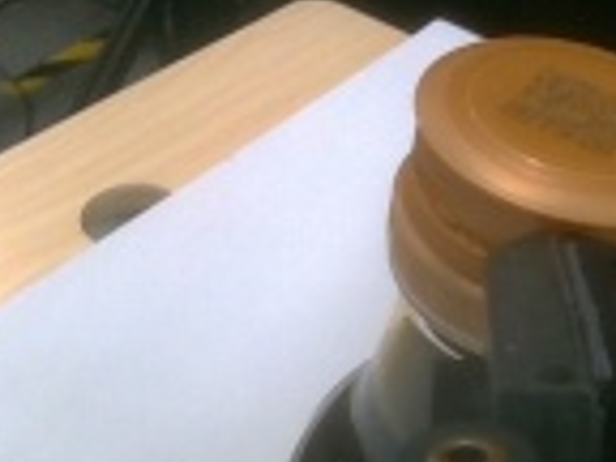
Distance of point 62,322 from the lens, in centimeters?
39.8 centimeters
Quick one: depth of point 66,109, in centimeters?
164.2 centimeters
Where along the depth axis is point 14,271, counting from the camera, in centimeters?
45.0 centimeters
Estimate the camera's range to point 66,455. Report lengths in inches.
13.8 inches
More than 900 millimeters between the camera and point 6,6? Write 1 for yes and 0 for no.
1
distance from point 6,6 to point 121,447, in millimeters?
1658 millimeters
